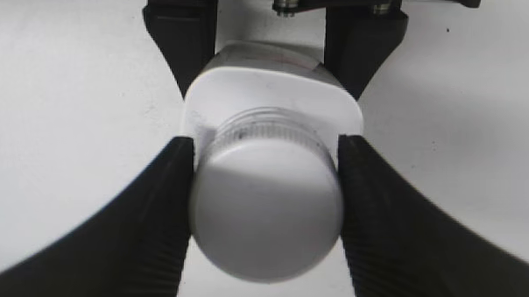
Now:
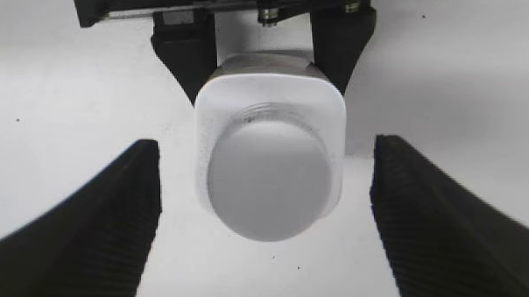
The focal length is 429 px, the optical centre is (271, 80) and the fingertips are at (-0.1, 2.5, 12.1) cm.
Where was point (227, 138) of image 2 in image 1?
[223, 146]
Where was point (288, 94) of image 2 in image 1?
[300, 100]
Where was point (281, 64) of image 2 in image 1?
[290, 62]
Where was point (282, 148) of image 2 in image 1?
[289, 171]
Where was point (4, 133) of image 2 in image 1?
out of view
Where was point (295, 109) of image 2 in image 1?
[307, 121]
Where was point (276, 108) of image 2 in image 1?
[284, 116]
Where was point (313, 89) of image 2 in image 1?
[329, 100]
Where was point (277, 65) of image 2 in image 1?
[286, 62]
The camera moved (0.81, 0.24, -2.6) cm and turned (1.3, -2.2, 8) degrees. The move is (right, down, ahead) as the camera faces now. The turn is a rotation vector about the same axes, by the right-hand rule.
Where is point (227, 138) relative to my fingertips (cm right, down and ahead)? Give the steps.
Same point in image 1: (223, 146)
Lens distortion: small
With the camera's turn undone = (223, 146) rotated by (-1.3, 2.2, -8) degrees = (250, 161)
Disparity in x = 250 − 227 = 23 px
Pixels from centre = 250 − 271 = -21 px
Depth = (focal length × move right − pixels from centre × move ahead) ÷ disparity = (429 × 0.81 − (-21) × (-2.6)) ÷ 23 = (347.49 − 54.6) ÷ 23 = 292.89 ÷ 23 = 12.7 cm
Right of the camera = (x − centre x) × depth ÷ focal length = (227 − 271) × 12.7 ÷ 429 = -1.3 cm
Down from the camera = (y − centre y) × depth ÷ focal length = (138 − 80) × 12.7 ÷ 429 = 1.7 cm
Offset = (right, down, depth) − fingertips = (-1.3, 1.7, 12.7) − (-0.1, 2.5, 12.1) = (-1.2, -0.8, 0.6) cm
Would closing now pinch that exact spot? maybe
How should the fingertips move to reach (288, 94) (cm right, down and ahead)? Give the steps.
Same point in image 1: (300, 100)
Lens distortion: small
With the camera's turn undone = (300, 100) rotated by (-1.3, 2.2, -8) degrees = (320, 104)
Disparity in x = 320 − 288 = 32 px
Pixels from centre = 320 − 271 = 49 px
Depth = (focal length × move right − pixels from centre × move ahead) ÷ disparity = (429 × 0.81 − 49 × (-2.6)) ÷ 32 = (347.49 − (-127.4)) ÷ 32 = 474.89 ÷ 32 = 14.8 cm
Right of the camera = (x − centre x) × depth ÷ focal length = (288 − 271) × 14.8 ÷ 429 = 0.6 cm
Down from the camera = (y − centre y) × depth ÷ focal length = (94 − 80) × 14.8 ÷ 429 = 0.5 cm
Offset = (right, down, depth) − fingertips = (0.6, 0.5, 14.8) − (-0.1, 2.5, 12.1) = (0.7, -2.0, 2.7) cm
Would closing now pinch that exact spot? no
